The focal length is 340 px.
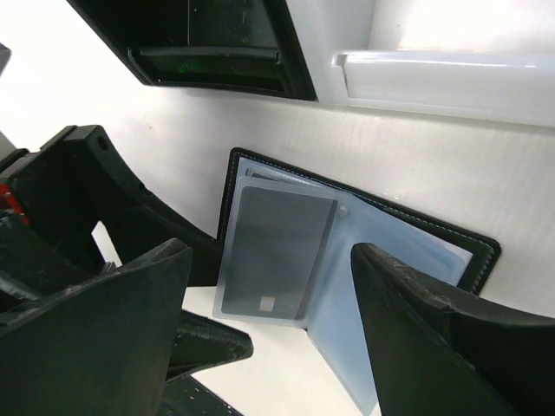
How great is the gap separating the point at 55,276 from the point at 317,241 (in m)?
0.131

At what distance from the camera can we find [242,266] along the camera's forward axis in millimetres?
206

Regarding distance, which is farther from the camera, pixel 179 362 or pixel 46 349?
pixel 179 362

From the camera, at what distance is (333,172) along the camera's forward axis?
195 mm

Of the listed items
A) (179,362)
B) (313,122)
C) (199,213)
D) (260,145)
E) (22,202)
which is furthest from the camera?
(199,213)

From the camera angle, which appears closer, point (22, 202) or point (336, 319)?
point (22, 202)

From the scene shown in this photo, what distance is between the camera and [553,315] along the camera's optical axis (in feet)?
0.514

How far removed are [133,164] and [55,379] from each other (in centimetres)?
24.3

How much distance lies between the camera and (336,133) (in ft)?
0.621

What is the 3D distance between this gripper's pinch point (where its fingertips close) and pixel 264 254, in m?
0.057

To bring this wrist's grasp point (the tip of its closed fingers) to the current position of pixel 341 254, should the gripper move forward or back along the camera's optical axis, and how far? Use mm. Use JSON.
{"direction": "forward", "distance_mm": 47}

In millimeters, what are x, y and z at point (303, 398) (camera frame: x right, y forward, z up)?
(21, 245, -140)

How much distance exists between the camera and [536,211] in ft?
0.495

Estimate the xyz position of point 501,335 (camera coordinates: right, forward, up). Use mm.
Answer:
(35, 52, -20)

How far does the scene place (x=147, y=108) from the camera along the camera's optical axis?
260 mm

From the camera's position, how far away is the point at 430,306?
77mm

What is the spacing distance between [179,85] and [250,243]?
0.332ft

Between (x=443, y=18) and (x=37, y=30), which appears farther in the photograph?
(x=37, y=30)

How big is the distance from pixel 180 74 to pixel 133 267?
0.127 meters

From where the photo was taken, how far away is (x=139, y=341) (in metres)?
0.097

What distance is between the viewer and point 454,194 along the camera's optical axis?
16.6cm

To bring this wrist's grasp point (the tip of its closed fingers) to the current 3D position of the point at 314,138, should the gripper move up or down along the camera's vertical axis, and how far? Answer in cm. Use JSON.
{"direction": "up", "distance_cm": 5.7}

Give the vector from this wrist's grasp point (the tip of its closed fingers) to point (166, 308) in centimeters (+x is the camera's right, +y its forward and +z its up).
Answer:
(-3.6, -2.9, -1.8)

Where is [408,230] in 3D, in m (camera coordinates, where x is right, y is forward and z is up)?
(0.069, 0.176, -0.013)

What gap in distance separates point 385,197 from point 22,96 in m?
0.376

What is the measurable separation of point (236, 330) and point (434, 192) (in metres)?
0.119

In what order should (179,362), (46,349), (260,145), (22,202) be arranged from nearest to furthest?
(46,349) < (22,202) < (179,362) < (260,145)
